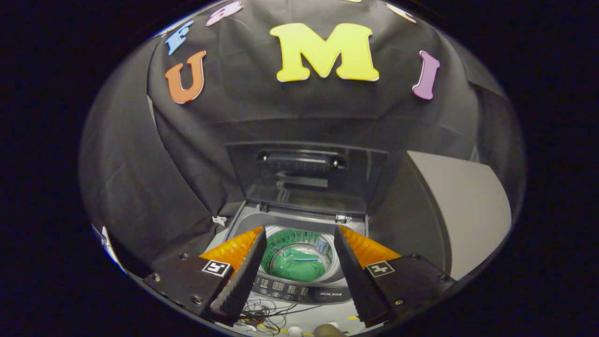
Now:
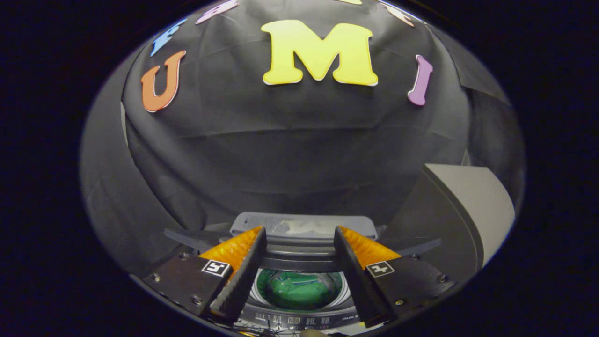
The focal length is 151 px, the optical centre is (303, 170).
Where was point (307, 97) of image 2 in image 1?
[315, 91]
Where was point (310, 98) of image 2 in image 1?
[317, 92]
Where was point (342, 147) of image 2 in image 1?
[343, 121]
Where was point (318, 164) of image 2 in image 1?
[326, 133]
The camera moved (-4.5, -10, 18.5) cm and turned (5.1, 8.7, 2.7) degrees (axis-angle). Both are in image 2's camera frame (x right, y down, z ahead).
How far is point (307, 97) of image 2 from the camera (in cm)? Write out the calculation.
Match in image 1: (315, 91)
Lens distortion: too large to triangulate
Depth ≈ 30.2 cm
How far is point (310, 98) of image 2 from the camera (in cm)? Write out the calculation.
Match in image 1: (317, 92)
Lens distortion: too large to triangulate
Depth ≈ 30.4 cm
